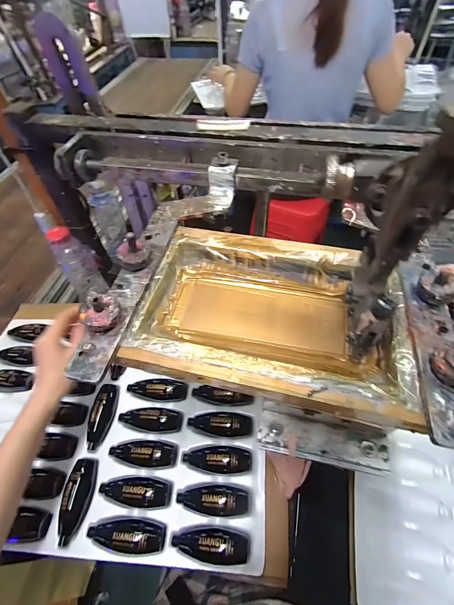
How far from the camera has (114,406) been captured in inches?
19.73

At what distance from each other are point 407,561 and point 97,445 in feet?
1.522

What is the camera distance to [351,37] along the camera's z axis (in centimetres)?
87.2

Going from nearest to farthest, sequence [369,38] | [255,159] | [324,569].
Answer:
[255,159], [324,569], [369,38]

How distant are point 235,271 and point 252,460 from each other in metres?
0.306

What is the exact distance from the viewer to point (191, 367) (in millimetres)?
227

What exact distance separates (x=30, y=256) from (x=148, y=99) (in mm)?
1494

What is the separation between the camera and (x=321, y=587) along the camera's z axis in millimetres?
462

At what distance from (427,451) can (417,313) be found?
31.5cm

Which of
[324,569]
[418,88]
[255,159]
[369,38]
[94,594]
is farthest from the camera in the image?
[418,88]

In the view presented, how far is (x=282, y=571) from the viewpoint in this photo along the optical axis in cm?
38.5

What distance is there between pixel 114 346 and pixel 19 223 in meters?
0.965

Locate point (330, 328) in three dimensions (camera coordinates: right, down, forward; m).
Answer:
(0.096, 0.024, 0.268)

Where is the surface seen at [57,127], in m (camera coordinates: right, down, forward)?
(-0.238, -0.246, 0.409)

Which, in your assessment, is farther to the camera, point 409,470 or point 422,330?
point 409,470

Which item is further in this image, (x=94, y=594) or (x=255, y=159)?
(x=94, y=594)

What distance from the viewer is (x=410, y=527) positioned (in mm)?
391

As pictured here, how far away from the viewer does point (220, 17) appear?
1.508 m

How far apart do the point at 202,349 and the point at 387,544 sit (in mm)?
390

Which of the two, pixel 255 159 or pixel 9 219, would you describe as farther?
pixel 9 219

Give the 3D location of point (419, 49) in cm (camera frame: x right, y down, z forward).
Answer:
(97.4, -128.0, 146.9)

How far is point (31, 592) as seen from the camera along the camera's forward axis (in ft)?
2.420

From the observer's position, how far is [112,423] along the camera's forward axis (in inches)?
19.24
